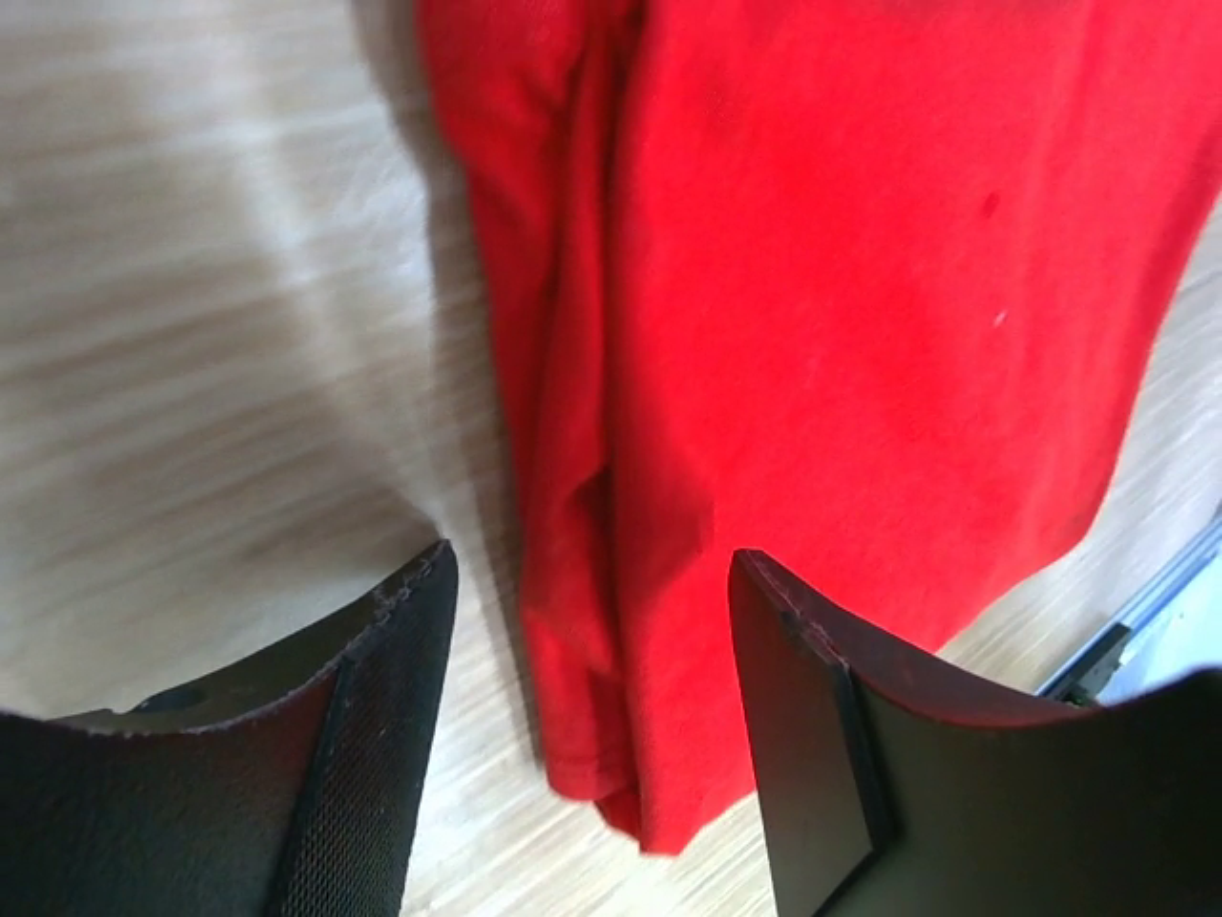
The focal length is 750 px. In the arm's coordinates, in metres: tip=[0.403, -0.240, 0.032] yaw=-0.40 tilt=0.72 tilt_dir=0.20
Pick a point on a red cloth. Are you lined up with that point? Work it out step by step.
Red cloth: at (833, 262)
Where the gripper would land if it went straight down: (595, 554)
Offset right in the picture ≈ 0.053 m
Offset up in the picture ≈ 0.053 m
Picture right, in the arm's axes = (cos(yaw), sin(yaw)) = (cos(-0.40), sin(-0.40)) = (0.921, -0.389)
Picture up, in the arm's axes = (-sin(yaw), cos(yaw)) = (0.389, 0.921)
Move = offset right × picture right + offset up × picture up = 0.053 × (0.921, -0.389) + 0.053 × (0.389, 0.921) = (0.069, 0.028) m
Target = tip + move = (0.403, -0.240) + (0.069, 0.028) = (0.472, -0.212) m
Distance to move = √(0.069² + 0.028²) = 0.074 m
Lined up (within 0.02 m)? 0.074 ≥ 0.02, so no
